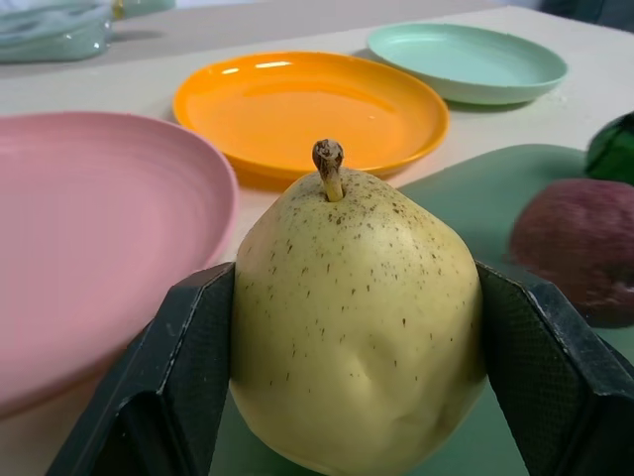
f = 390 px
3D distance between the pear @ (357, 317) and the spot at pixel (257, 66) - 31.6 cm.
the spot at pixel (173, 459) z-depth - 6.1 cm.
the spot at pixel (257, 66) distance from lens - 33.7 cm.
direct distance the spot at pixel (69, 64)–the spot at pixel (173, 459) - 42.3 cm.
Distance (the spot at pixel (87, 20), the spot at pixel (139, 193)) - 30.8 cm.
